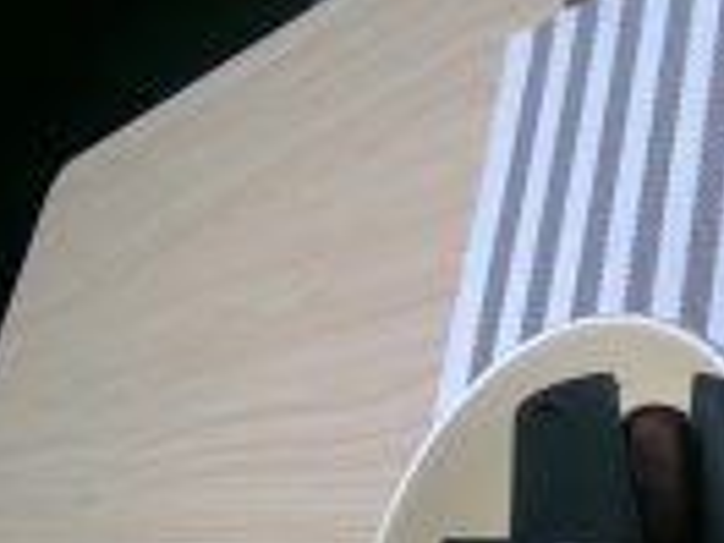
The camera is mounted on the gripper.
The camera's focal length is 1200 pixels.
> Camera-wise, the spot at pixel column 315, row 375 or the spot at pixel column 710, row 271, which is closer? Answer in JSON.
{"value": "spot at pixel column 710, row 271"}
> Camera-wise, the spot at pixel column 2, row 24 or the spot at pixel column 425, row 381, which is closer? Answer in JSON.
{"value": "spot at pixel column 425, row 381"}
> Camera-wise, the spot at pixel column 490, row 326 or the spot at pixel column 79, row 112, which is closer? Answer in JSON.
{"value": "spot at pixel column 490, row 326"}
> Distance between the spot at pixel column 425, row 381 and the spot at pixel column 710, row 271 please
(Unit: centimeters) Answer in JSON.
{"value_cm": 12.6}
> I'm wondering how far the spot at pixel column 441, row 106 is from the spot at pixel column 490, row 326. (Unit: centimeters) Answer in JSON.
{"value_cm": 12.4}
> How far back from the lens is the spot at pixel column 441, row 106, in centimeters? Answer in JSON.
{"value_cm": 49.7}
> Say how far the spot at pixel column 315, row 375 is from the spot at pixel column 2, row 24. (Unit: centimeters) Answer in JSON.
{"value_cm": 113.0}
